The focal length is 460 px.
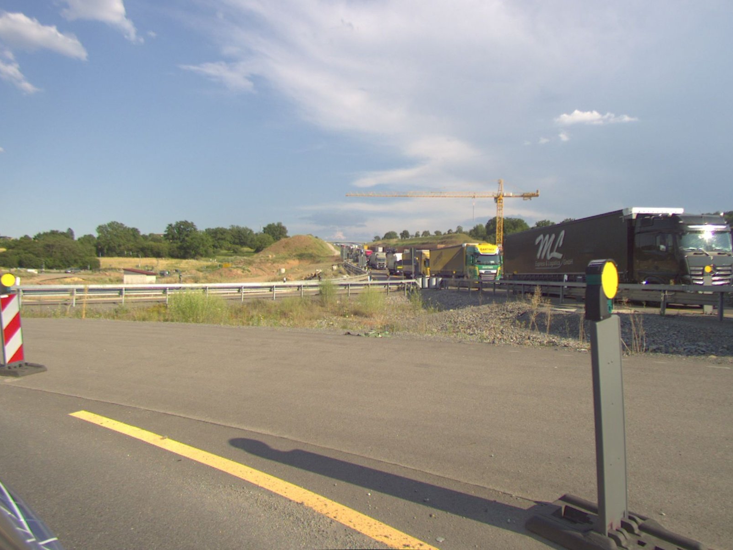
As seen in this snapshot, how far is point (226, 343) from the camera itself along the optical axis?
9405 mm

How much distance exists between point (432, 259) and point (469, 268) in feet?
43.5

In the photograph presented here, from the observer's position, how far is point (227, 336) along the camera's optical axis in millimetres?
10143

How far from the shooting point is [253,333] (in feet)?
34.7

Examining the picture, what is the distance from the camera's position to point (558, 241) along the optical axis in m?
25.3

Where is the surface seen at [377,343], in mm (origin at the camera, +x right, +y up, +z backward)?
(219, -1294, -8898)

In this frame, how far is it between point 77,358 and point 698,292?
15.1 metres

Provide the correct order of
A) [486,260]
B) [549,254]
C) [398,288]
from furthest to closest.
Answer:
[398,288]
[486,260]
[549,254]

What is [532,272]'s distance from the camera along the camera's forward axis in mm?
28197

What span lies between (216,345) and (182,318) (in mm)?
7915

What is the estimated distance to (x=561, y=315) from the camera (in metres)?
13.9

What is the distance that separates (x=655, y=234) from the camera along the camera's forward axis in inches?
698

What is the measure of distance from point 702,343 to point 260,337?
29.7ft

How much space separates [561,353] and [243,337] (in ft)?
21.3

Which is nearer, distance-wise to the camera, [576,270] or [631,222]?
[631,222]

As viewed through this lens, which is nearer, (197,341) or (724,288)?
(197,341)

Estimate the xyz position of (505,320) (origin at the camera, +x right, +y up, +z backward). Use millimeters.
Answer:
(5119, -1624, -16701)

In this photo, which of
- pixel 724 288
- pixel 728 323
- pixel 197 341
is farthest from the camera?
pixel 724 288

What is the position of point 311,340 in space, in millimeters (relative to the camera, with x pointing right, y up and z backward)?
(-1101, -1287, -9237)

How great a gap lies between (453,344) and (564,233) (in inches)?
746

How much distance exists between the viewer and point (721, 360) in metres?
6.93

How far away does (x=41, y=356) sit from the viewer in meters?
8.24

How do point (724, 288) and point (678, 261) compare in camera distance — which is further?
point (678, 261)
